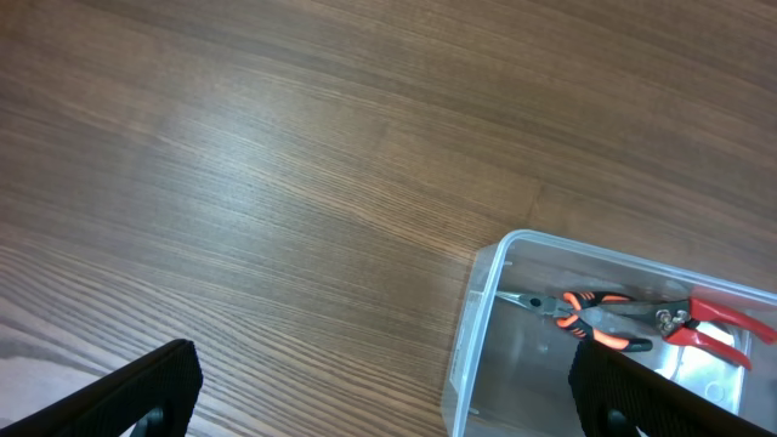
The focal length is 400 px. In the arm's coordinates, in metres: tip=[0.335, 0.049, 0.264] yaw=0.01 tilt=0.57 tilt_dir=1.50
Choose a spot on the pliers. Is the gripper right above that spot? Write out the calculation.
Pliers: at (675, 316)
Where the gripper would land: (373, 288)
Offset right in the picture ≈ 0.278 m
Offset up in the picture ≈ -0.022 m
Picture right, in the arm's axes = (cos(yaw), sin(yaw)) = (cos(0.01), sin(0.01)) = (1.000, 0.010)
Picture up, in the arm's axes = (-sin(yaw), cos(yaw)) = (-0.010, 1.000)
Move = offset right * picture right + offset up * picture up = 0.278 * (1.000, 0.010) + (-0.022) * (-0.010, 1.000) = (0.278, -0.019) m
Goal = tip + move = (0.335, 0.049) + (0.278, -0.019) = (0.613, 0.030) m
Distance to move = sqrt(0.278^2 + (-0.019)^2) = 0.279 m
Lined up (within 0.02 m)? 0.279 >= 0.02, so no
